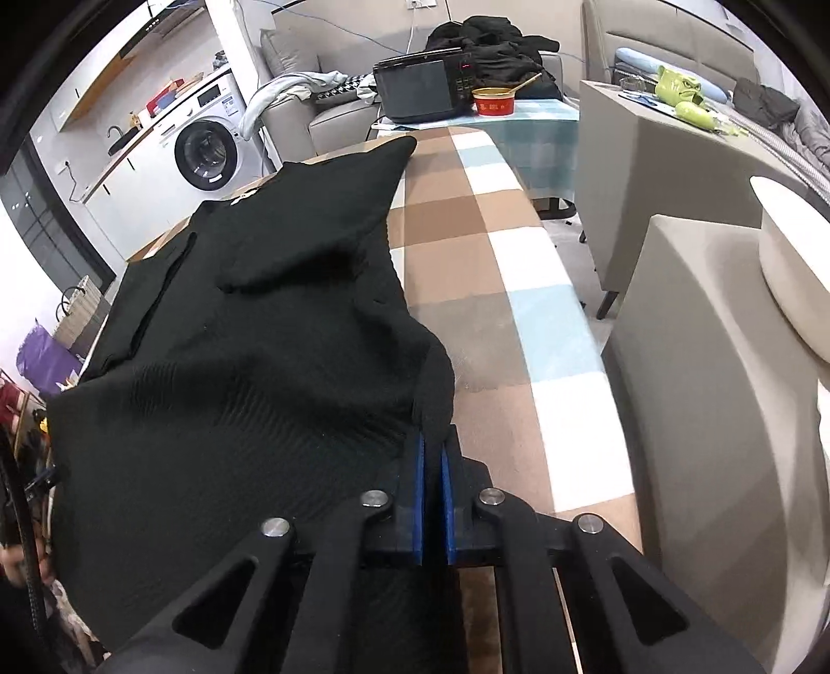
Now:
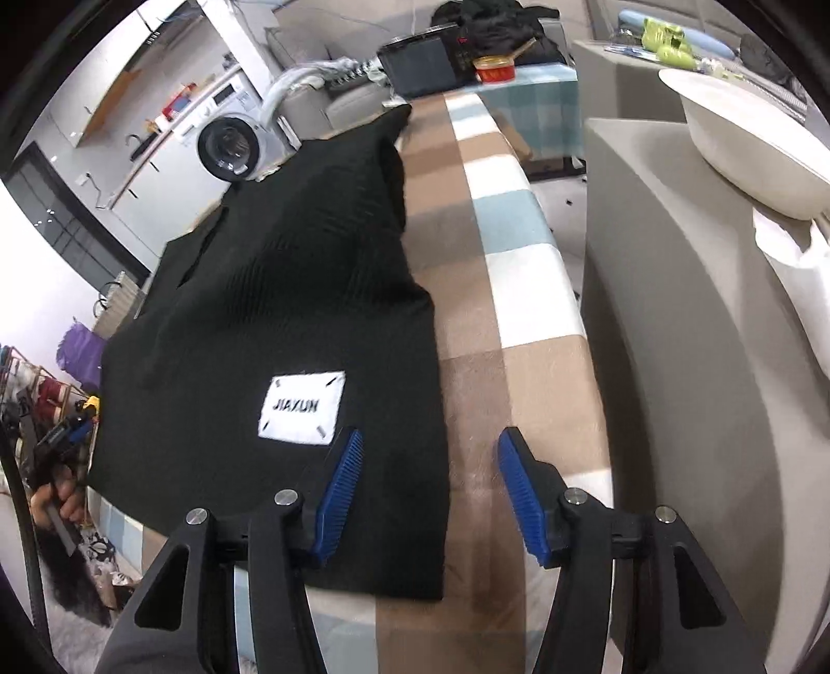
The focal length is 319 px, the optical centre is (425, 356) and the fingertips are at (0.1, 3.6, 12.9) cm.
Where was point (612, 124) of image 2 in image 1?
[683, 227]
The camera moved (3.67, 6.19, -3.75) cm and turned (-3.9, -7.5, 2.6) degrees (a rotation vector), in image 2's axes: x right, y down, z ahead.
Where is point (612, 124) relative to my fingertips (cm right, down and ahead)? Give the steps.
Same point in image 1: (683, 227)
Lens distortion: too large to triangulate
Depth ≈ 13.6 cm
Right of the camera ≈ 12.0 cm
Down from the camera ≈ -14.8 cm
From the fingertips = (right, down, depth) - fingertips = (12.0, -14.8, 13.6) - (0.1, 3.6, 12.9) = (11.9, -18.4, 0.7) cm
Between the fingers? no
